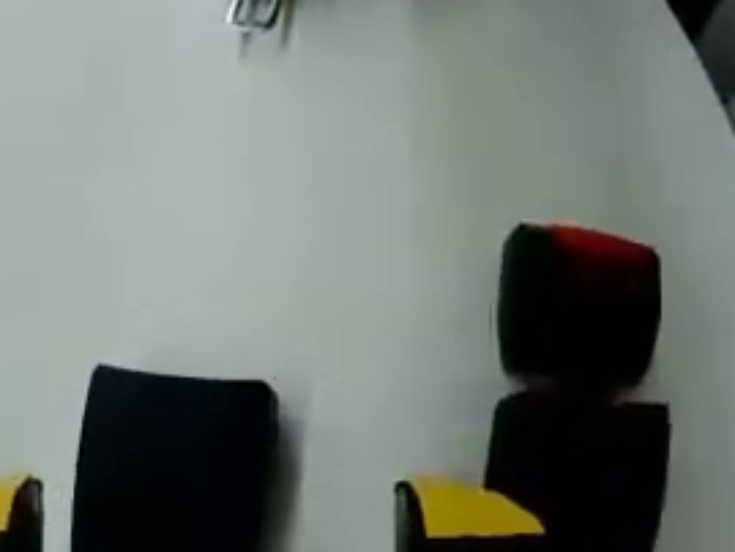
Of the spot at (263,454) and the spot at (58,148), the more distant from the viewpoint is the spot at (58,148).
The camera depth at the spot at (107,244) is 185 mm.
The camera is separated from the spot at (53,244) by 183 mm.
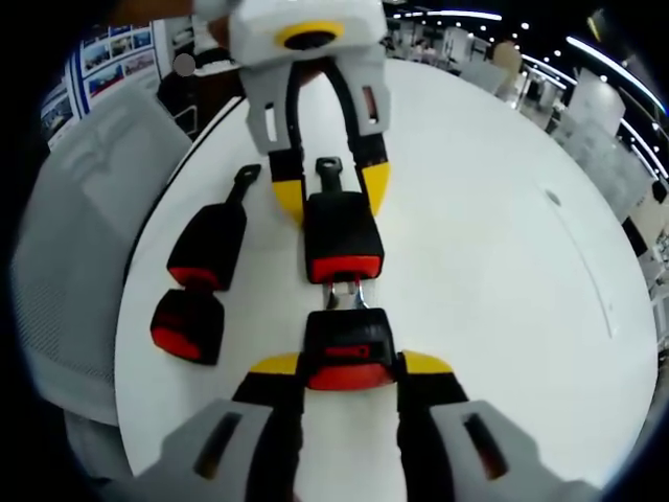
Of the spot at (370,91) and the spot at (217,297), the more distant from the viewpoint is the spot at (217,297).
The camera depth at the spot at (522,302) is 148 mm.
The camera is separated from the spot at (407,315) by 146 mm.
